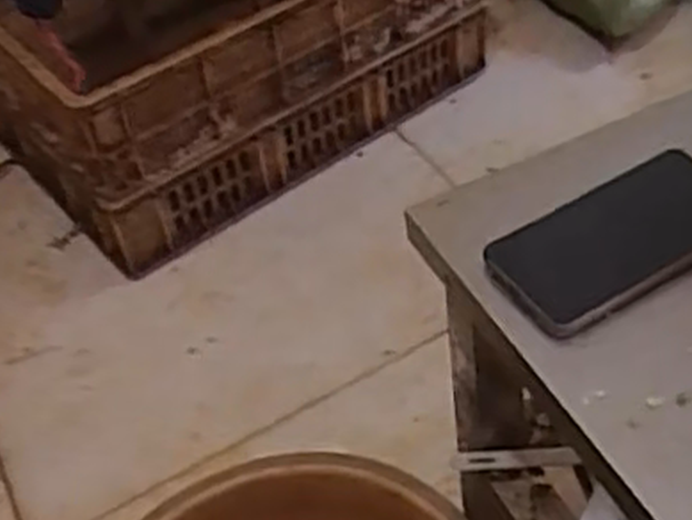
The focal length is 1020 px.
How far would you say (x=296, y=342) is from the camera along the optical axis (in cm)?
121.9

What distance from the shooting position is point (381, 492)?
2.939ft

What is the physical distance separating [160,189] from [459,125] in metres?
0.50

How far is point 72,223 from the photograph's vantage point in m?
1.40

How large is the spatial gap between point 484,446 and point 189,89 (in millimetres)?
661

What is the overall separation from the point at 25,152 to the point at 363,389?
0.68m

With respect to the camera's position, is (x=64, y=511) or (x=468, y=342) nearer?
(x=468, y=342)

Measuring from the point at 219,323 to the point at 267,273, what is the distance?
92 millimetres

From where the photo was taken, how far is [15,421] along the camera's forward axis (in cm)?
117.3

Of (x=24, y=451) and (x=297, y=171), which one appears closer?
(x=24, y=451)

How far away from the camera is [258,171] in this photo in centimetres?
135.6

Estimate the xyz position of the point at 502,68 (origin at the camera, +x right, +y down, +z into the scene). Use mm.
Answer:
(240, -293, 1526)

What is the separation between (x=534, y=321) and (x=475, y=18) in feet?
3.24

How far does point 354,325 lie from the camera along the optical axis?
1.22 metres

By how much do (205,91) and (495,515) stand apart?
662mm

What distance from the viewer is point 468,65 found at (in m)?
1.52

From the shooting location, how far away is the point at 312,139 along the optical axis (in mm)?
1391

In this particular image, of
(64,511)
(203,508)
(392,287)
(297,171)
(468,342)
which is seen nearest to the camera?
(468,342)

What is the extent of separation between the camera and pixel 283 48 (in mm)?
1269

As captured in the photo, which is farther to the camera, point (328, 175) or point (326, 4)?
point (328, 175)

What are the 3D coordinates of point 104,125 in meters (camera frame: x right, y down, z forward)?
(-0.273, -0.154, 1.172)

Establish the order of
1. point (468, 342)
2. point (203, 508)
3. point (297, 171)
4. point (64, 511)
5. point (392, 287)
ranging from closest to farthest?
point (468, 342) < point (203, 508) < point (64, 511) < point (392, 287) < point (297, 171)

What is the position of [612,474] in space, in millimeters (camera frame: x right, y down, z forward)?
(129, 102, 496)
